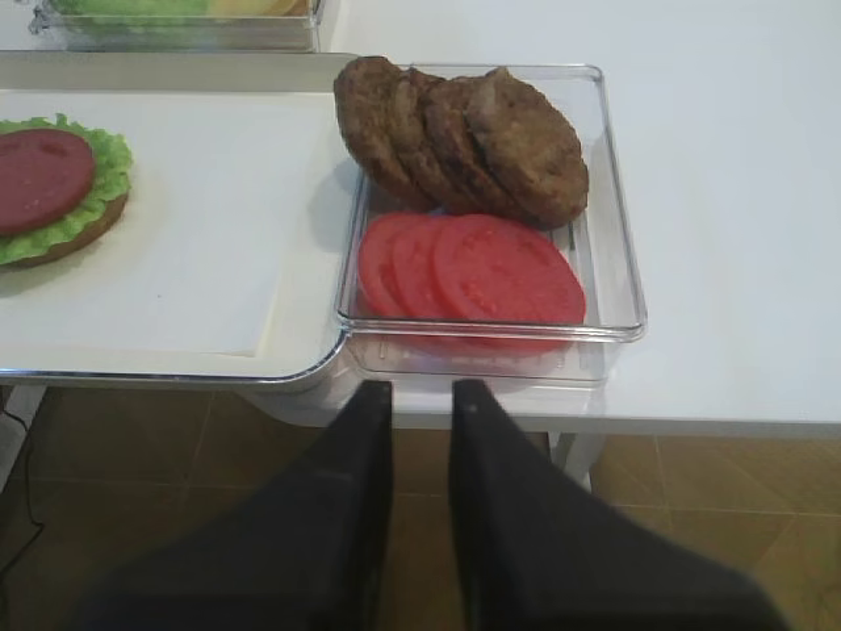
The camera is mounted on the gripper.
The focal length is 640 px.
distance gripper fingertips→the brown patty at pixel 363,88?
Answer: ~0.250 meters.
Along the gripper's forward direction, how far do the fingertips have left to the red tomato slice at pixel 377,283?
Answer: ~0.178 meters.
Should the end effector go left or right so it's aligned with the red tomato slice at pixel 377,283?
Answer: Left.
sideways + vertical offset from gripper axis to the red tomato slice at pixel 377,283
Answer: 0.020 meters to the left, 0.037 meters down.
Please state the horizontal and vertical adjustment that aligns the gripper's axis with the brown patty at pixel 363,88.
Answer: 0.029 meters to the left, 0.045 meters up.
